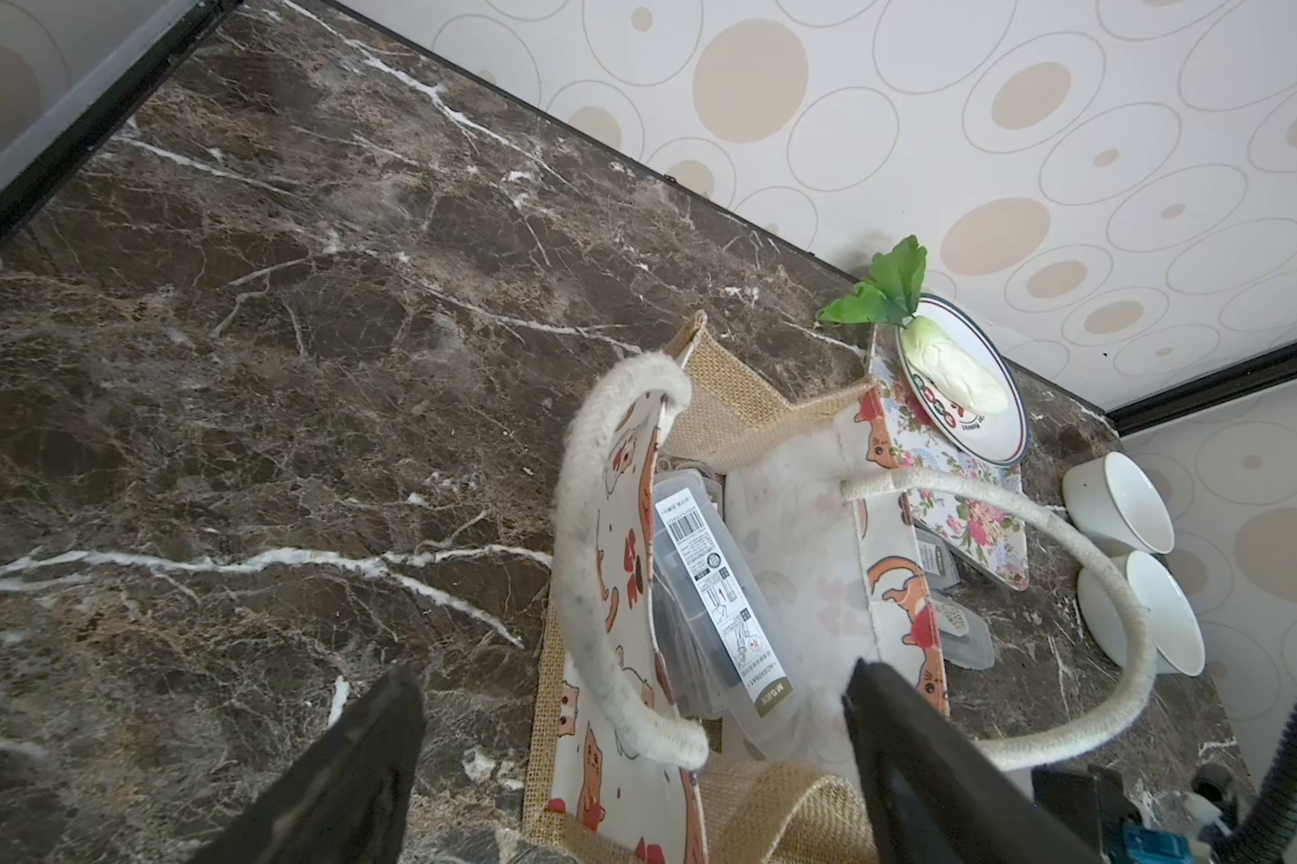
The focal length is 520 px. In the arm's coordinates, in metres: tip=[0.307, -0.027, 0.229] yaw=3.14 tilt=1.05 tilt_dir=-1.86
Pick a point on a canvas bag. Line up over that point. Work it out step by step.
Canvas bag: pixel (617, 801)
Going straight down, the gripper lands at: (585, 697)
Offset right in the image ≈ 0.062 m
Offset up in the image ≈ -0.032 m
Image right, in the arm's axes = (cos(yaw), sin(yaw)) = (cos(3.14), sin(3.14)) = (-1.000, 0.002)
Image up, in the arm's axes = (-sin(yaw), cos(yaw)) = (-0.002, -1.000)
Move = offset right · image right + offset up · image up = 0.062 · (-1.000, 0.002) + (-0.032) · (-0.002, -1.000) = (-0.062, 0.032) m
Target = tip + move = (0.307, -0.027) + (-0.062, 0.032) = (0.245, 0.005) m
Length of the move = √((-0.062)² + 0.032²) = 0.070 m
Lined up already (within 0.02 m)? 0.070 ≥ 0.02, so no
